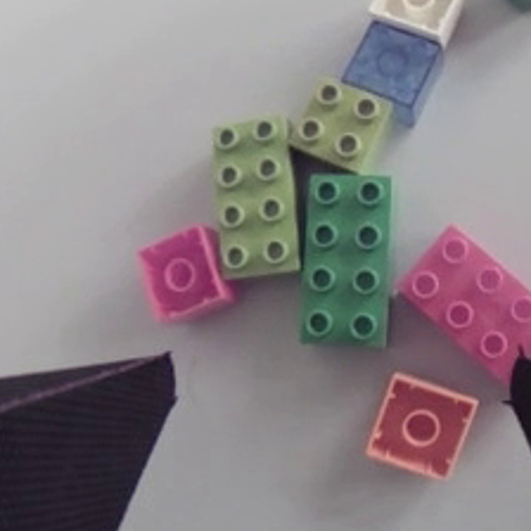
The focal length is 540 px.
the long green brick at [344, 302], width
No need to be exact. 3 centimetres
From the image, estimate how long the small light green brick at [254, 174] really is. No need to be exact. 6 centimetres
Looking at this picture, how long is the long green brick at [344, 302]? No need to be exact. 6 centimetres
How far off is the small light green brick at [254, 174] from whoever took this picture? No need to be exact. 21 centimetres
